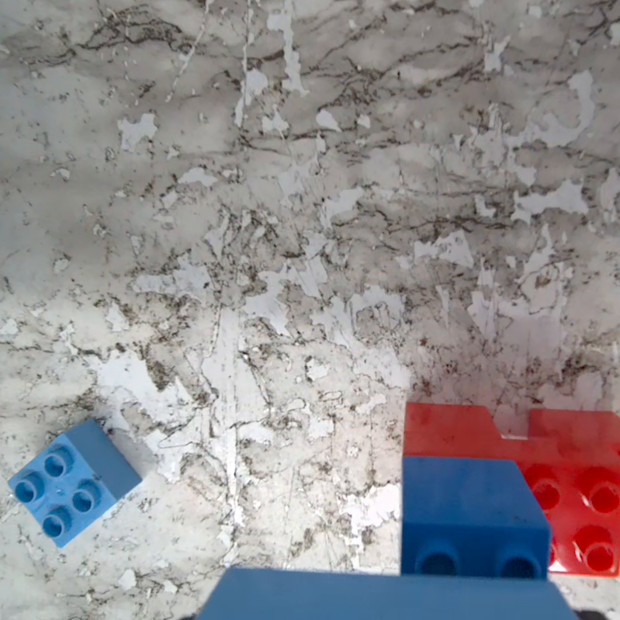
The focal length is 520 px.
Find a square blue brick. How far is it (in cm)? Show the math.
Pixel: (78, 479)
Opposite edges: (47, 449), (101, 516)
Apparent size = √((101 - 47)² + (516 - 449)²) = 86 px
Real size ≈ 3.1 cm
Depth = focal length × real size / apparent size = 520 × 3.1 / 86 = 18.7 cm
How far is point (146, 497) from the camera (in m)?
0.218
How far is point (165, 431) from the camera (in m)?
0.212
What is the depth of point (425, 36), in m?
0.183
